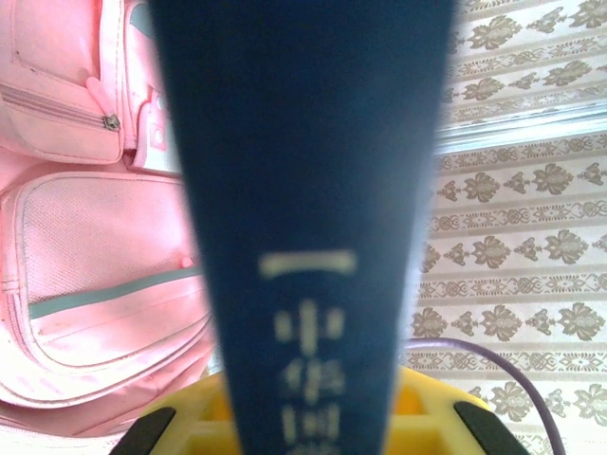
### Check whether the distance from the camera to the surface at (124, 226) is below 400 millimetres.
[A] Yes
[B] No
A

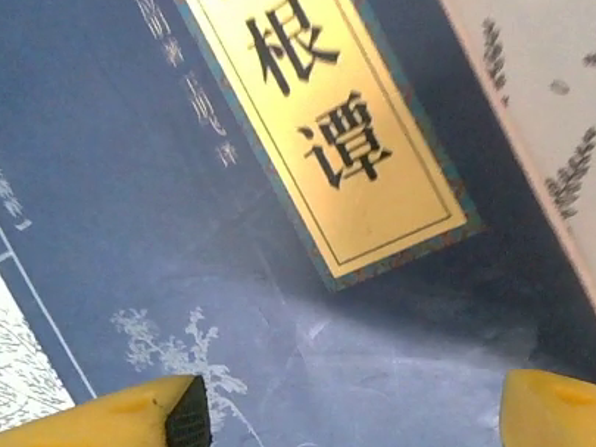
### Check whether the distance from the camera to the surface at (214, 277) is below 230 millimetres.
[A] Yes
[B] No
A

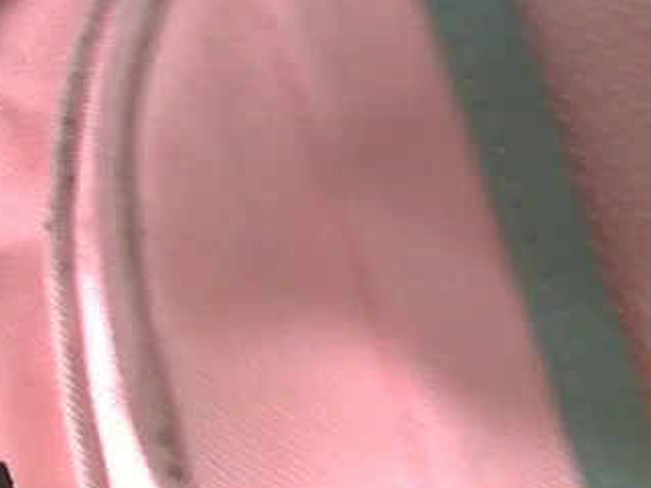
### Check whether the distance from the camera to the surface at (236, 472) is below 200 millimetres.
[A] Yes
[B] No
A

